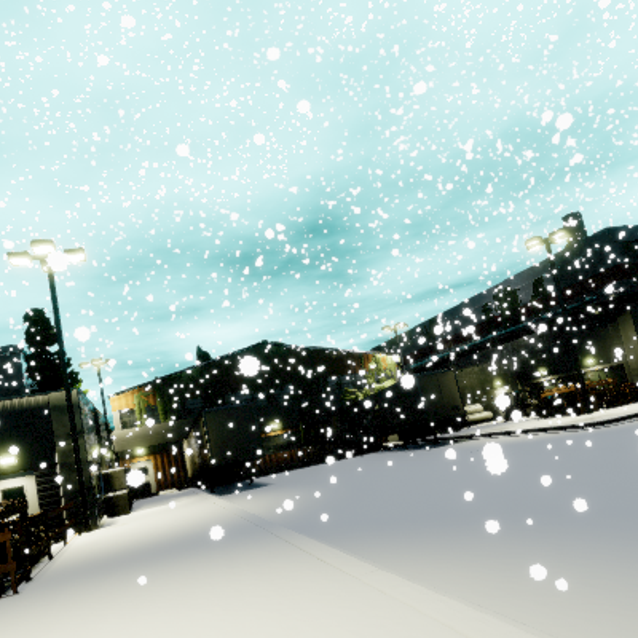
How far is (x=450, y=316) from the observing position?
49.1 metres

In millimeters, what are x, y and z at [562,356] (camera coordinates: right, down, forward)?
(17635, 2986, 37261)

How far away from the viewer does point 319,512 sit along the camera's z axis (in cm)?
1298

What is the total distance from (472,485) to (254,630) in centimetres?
924

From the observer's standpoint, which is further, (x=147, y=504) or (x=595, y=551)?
(x=147, y=504)

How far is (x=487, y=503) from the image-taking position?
1011 centimetres

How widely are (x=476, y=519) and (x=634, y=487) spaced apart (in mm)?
2973

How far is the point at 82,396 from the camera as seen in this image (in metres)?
19.5

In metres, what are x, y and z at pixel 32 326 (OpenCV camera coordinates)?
(-19.64, 0.72, 34.87)

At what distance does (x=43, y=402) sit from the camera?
17.5 meters

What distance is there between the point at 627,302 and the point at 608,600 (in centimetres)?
3172

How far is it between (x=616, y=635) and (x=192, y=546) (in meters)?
8.31

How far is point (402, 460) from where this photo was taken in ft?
78.8

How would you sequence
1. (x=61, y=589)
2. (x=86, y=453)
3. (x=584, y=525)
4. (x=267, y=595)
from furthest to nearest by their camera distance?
(x=86, y=453) → (x=61, y=589) → (x=584, y=525) → (x=267, y=595)

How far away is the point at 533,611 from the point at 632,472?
7409 millimetres

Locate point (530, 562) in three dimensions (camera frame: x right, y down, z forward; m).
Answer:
(2.62, 3.04, 6.02)

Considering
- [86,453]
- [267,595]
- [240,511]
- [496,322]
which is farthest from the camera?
[496,322]

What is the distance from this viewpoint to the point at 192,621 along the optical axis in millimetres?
5337

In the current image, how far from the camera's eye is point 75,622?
20.1ft

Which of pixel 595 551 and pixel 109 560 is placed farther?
pixel 109 560

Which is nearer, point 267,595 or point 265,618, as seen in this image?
point 265,618

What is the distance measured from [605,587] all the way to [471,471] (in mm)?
10918

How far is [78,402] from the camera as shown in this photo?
58.1ft
